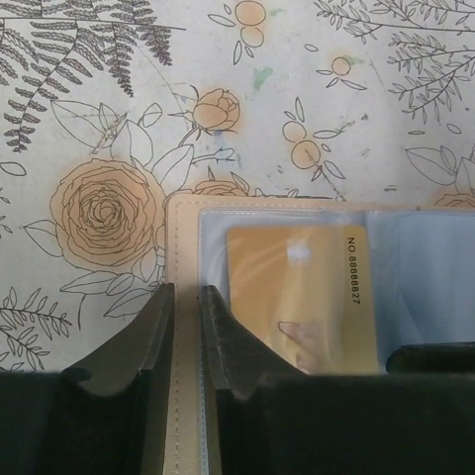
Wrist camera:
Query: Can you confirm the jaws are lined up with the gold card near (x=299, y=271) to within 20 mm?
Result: No.
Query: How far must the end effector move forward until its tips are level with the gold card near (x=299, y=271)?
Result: 1.2 cm.
